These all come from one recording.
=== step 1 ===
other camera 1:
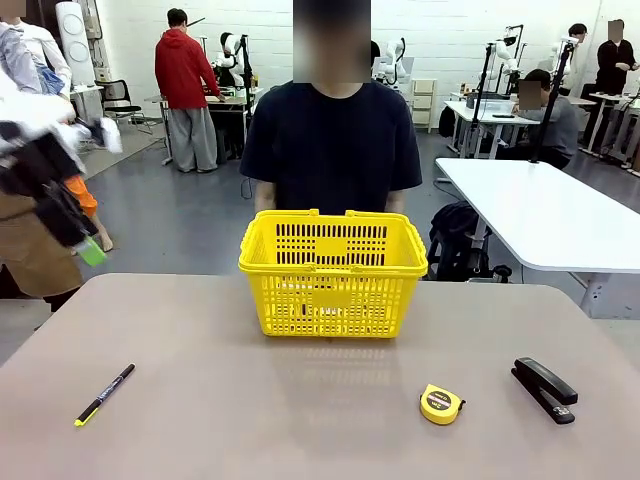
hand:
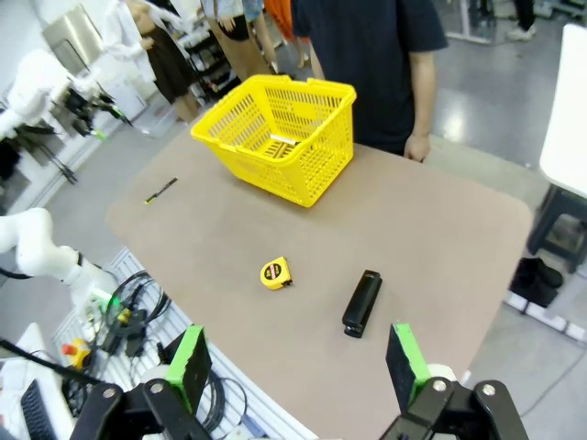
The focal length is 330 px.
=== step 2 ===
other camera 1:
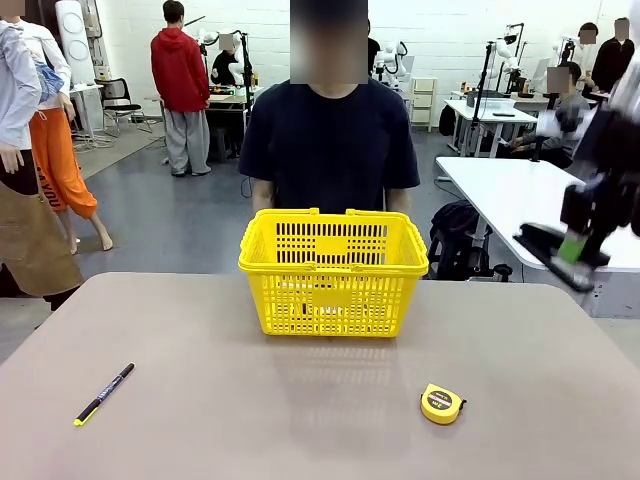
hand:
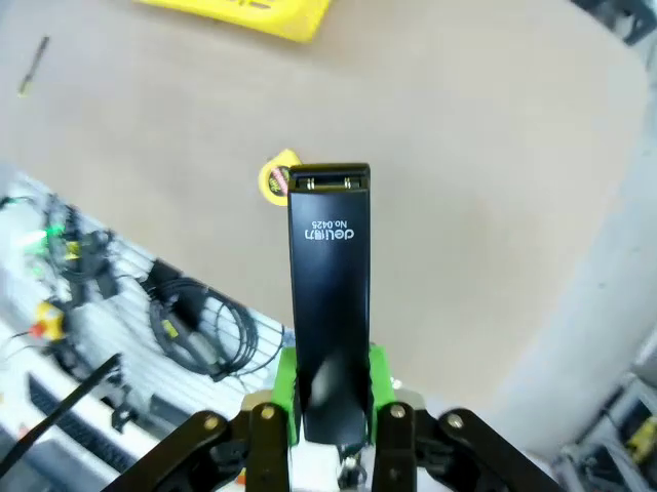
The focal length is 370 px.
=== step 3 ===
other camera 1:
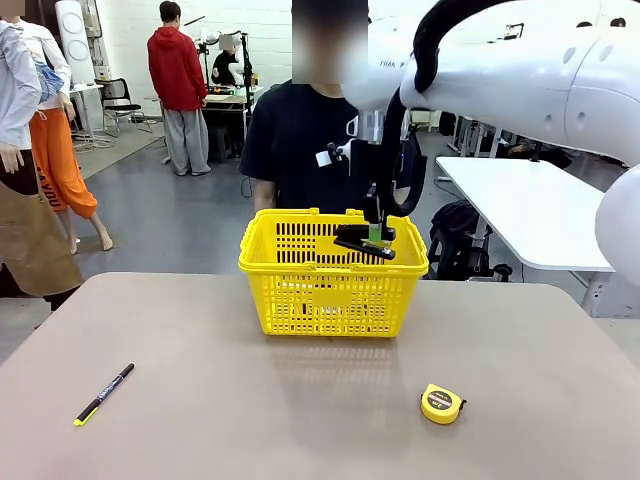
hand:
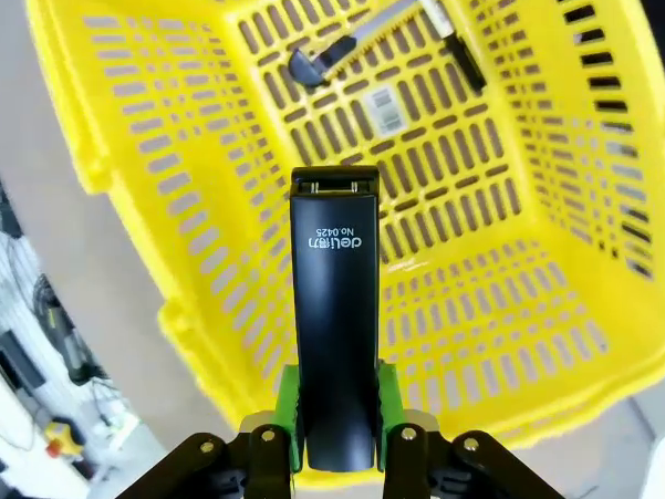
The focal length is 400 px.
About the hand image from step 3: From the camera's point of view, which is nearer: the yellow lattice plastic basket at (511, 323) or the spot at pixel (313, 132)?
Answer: The yellow lattice plastic basket at (511, 323).
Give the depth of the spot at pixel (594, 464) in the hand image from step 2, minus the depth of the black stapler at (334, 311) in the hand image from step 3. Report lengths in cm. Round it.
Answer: 115 centimeters.
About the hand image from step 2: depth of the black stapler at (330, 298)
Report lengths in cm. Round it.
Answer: 12 centimeters.
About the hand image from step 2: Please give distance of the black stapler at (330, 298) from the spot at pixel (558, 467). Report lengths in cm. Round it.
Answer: 207 centimeters.
